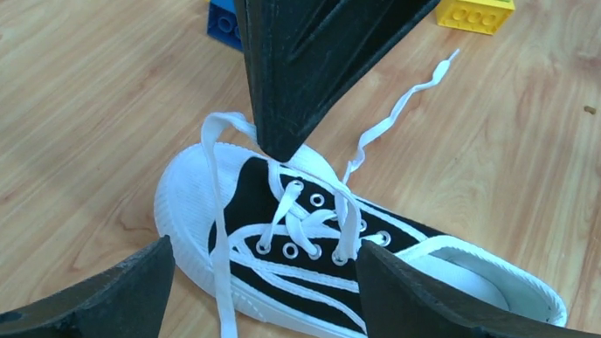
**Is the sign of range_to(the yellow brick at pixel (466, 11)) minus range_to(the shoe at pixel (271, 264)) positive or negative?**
Positive

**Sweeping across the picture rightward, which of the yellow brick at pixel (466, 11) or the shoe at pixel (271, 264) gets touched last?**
The yellow brick

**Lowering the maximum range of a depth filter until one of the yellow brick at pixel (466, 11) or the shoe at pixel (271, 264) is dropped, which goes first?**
The yellow brick

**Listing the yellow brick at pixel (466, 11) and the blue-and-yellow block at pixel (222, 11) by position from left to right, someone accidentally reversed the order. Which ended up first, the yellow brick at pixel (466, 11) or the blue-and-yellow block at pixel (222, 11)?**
The yellow brick

